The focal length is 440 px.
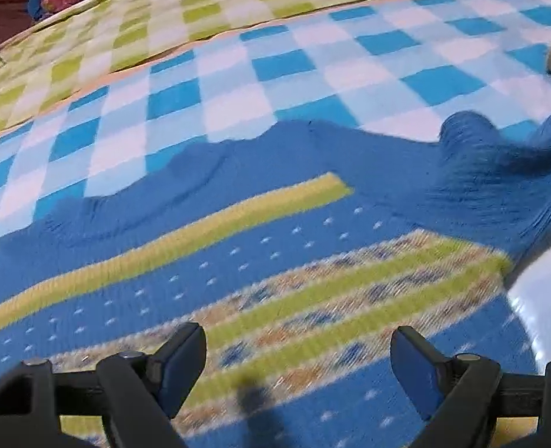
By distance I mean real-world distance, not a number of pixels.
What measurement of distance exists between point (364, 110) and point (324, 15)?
239 millimetres

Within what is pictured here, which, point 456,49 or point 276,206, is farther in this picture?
point 456,49

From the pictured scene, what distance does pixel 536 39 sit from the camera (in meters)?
0.37

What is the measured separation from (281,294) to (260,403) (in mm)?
56

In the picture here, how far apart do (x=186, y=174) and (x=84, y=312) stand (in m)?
0.12

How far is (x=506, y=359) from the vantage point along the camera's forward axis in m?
0.16

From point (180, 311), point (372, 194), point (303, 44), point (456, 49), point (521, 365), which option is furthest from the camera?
point (303, 44)

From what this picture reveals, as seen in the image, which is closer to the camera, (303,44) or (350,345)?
(350,345)

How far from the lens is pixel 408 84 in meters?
0.34

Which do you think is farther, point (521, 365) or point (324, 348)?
point (324, 348)

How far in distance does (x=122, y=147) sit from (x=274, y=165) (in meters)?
0.17

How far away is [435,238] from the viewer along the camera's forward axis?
0.681 feet

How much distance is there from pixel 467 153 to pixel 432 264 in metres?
0.07

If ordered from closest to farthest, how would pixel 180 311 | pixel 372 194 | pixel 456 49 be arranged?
pixel 180 311
pixel 372 194
pixel 456 49

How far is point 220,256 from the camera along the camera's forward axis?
241mm

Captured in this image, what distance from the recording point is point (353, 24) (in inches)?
18.28

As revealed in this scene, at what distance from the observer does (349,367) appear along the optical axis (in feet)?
0.59

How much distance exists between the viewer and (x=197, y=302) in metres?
0.22

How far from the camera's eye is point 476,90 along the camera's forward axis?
310 millimetres

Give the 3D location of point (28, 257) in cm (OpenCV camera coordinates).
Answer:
(-17.8, 2.3, 27.9)

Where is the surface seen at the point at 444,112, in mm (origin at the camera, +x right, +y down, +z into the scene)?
(125, -83, 302)

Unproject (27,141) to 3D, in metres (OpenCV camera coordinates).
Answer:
(-0.292, -0.096, 0.450)

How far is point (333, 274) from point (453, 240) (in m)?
0.06
